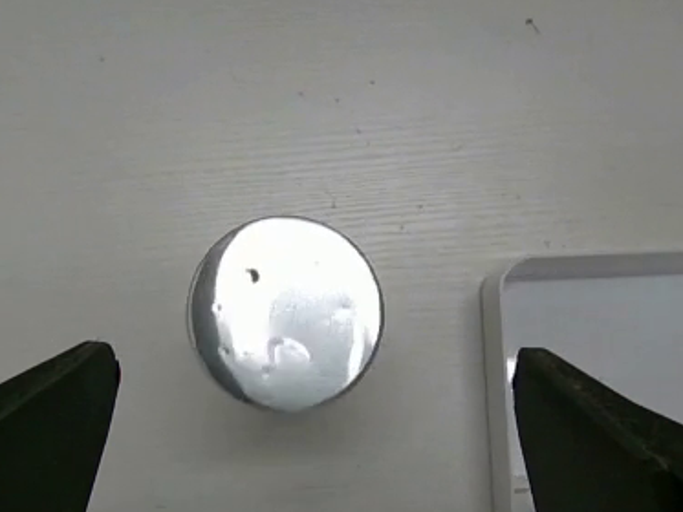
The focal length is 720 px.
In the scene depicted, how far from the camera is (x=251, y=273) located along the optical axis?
206 mm

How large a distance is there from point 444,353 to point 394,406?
3.6 centimetres

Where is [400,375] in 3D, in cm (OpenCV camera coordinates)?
(2.9, 5.9, 35.1)

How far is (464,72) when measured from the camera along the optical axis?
37.1 centimetres

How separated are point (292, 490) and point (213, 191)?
152 mm

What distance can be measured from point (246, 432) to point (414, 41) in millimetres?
215

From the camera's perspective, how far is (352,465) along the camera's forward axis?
1.132 ft

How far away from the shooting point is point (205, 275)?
20.7 cm

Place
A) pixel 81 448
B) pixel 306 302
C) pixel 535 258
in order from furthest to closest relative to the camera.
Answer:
pixel 535 258
pixel 306 302
pixel 81 448

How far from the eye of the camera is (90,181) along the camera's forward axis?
1.178ft

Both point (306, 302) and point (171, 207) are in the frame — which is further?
point (171, 207)

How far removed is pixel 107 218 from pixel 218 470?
13.6cm

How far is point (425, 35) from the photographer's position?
14.70 inches

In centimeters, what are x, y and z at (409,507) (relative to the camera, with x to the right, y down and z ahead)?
(3.3, 12.2, 34.3)

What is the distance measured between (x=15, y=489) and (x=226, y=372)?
0.334 feet

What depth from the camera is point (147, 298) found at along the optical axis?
1.156 ft

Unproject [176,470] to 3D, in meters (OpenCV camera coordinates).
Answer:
(-0.080, 0.104, 0.342)

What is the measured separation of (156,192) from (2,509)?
0.272 metres

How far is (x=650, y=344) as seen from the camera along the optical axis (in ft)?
1.157

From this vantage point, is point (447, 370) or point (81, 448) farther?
point (447, 370)

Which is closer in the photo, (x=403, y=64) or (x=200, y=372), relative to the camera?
(x=200, y=372)

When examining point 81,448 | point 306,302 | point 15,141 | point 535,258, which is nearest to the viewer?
point 81,448

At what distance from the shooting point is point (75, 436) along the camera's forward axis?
0.128 m
